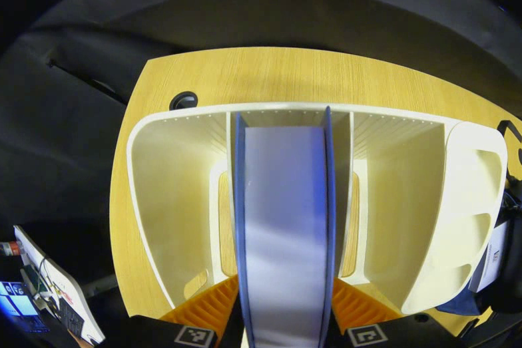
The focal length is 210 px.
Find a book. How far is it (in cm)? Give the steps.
Position in the image: (286, 239)
Edges: (235, 250), (334, 247)
Span in the image = sqrt((334 - 235)^2 + (250 - 247)^2) = 99 px
Real span: about 4.8 cm
Distance from the camera = focal length * real span / span in the image = 210 * 4.8 / 99 = 10.2 cm
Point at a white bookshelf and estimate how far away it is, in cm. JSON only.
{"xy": [166, 200], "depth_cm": 17.8}
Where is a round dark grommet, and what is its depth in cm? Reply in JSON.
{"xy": [183, 100], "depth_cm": 30.3}
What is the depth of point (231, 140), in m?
0.128
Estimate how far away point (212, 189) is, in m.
0.282
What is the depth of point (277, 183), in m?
0.101
